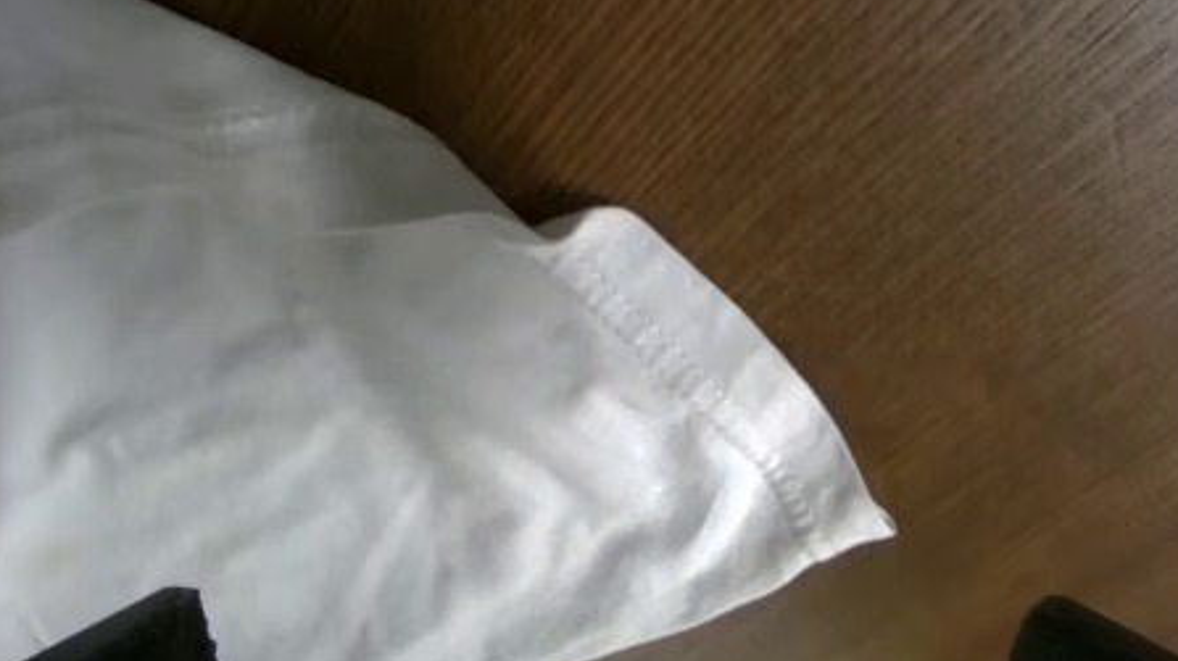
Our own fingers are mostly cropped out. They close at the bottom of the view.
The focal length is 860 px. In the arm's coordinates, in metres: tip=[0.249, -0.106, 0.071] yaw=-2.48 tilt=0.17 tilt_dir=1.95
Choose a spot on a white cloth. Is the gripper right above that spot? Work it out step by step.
White cloth: at (193, 351)
Spot straight below the gripper: (635, 265)
Error right in the picture ≈ -0.092 m
Error up in the picture ≈ -0.024 m
Picture right, in the arm's axes = (cos(yaw), sin(yaw)) = (cos(-2.48), sin(-2.48)) = (-0.789, -0.614)
Picture up, in the arm's axes = (-sin(yaw), cos(yaw)) = (0.614, -0.789)
Move = error right × picture right + error up × picture up = -0.092 × (-0.789, -0.614) + (-0.024) × (0.614, -0.789) = (0.058, 0.075) m
Target = tip + move = (0.249, -0.106) + (0.058, 0.075) = (0.307, -0.031) m
Distance to move = √(0.058² + 0.075²) = 0.095 m
Lined up (within 0.02 m)? 0.095 ≥ 0.02, so no
